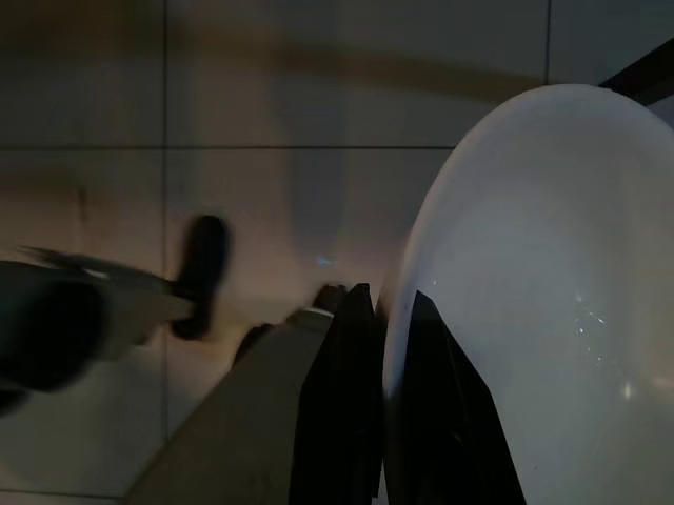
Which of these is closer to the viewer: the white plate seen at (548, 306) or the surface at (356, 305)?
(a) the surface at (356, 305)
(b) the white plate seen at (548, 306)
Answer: (a)
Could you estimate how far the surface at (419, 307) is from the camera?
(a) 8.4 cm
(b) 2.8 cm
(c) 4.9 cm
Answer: (a)
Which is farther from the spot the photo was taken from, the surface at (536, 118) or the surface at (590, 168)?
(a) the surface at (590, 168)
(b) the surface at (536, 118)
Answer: (a)
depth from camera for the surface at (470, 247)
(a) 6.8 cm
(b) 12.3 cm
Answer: (b)
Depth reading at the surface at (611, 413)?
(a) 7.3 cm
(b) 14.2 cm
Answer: (b)
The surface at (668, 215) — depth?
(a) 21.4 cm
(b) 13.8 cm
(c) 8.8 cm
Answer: (b)
